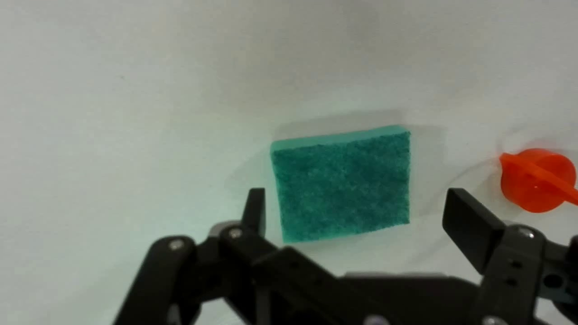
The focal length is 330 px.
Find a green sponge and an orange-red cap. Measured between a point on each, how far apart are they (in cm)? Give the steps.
Green sponge: at (343, 185), depth ≈ 19.5 cm
Orange-red cap: at (537, 180), depth ≈ 21.1 cm
Gap in the image plane ≈ 12.5 cm
Depth gap = 21.1 − 19.5 = 1.6 cm
Straight-line distance = √(gap in the image plane² + depth gap²) = √(12.5² + 1.6²) = 12.6 cm
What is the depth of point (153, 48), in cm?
18.3
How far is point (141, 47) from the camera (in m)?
0.182
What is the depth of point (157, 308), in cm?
8.1
